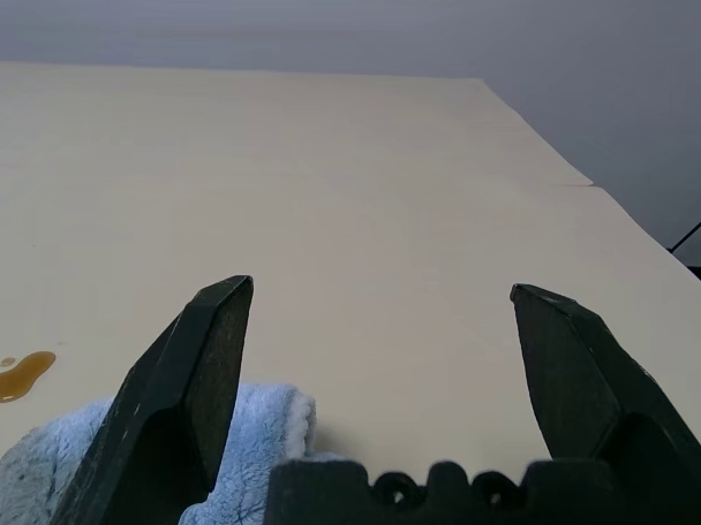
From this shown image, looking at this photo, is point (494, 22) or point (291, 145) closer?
point (291, 145)

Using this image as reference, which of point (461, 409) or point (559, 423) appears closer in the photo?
point (559, 423)

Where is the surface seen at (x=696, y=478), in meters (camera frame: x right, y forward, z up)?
(0.050, 0.066, -0.031)

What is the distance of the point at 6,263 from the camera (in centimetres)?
30.2

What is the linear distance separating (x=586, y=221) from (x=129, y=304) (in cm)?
33.3

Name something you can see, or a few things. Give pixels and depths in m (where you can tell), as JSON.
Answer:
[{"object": "rag", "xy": [269, 419]}, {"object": "drop", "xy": [15, 378], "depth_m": 0.225}]

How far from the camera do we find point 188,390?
0.074 meters

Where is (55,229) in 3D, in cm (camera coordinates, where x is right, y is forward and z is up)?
(-22.0, 33.6, 2.5)

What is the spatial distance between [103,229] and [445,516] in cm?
35.0

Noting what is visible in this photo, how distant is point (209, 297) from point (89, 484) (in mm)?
43

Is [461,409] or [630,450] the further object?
[461,409]

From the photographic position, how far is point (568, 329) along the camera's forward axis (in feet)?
0.310

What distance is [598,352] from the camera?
86 mm

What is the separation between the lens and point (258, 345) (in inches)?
9.64

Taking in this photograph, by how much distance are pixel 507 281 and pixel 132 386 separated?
255 mm

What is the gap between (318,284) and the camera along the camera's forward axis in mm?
289

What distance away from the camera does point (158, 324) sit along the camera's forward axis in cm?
25.9

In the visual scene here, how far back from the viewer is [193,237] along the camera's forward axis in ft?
1.097
